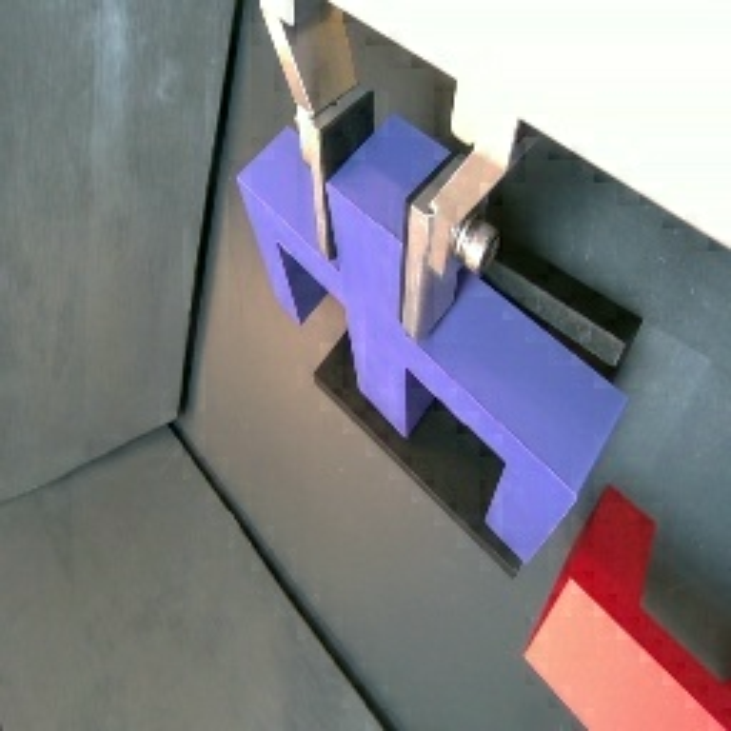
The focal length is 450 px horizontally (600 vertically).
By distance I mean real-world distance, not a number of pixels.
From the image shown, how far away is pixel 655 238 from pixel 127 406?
375 millimetres

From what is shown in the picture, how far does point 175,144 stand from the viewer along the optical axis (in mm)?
302

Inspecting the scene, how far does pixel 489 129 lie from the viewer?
3.77 inches

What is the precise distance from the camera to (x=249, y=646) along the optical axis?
316mm

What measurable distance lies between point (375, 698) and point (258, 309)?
212 millimetres

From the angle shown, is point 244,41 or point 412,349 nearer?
point 412,349

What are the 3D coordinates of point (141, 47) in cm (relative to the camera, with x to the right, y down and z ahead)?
(-13.8, -15.2, 28.1)

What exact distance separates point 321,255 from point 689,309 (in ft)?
0.454

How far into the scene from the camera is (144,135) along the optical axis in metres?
0.299

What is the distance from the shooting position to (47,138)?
0.976ft

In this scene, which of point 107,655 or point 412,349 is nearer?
point 412,349

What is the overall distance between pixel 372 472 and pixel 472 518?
8.7cm

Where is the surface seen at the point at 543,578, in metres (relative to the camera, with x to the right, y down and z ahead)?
(0.089, 0.077, 0.212)

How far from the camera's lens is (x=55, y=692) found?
1.079ft

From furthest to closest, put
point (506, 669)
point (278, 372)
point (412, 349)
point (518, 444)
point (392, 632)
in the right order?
point (278, 372) > point (392, 632) > point (506, 669) > point (412, 349) > point (518, 444)

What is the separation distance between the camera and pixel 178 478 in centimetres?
38.1

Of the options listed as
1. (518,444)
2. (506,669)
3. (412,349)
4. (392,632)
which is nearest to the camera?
(518,444)

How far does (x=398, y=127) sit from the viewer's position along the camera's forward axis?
14.3cm

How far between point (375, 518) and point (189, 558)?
6.70 inches

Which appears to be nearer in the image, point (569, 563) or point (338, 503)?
point (569, 563)

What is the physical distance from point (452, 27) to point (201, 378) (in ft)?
1.100

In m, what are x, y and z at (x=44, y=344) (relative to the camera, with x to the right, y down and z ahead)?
(-0.248, -0.012, 0.350)

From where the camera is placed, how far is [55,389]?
0.364m
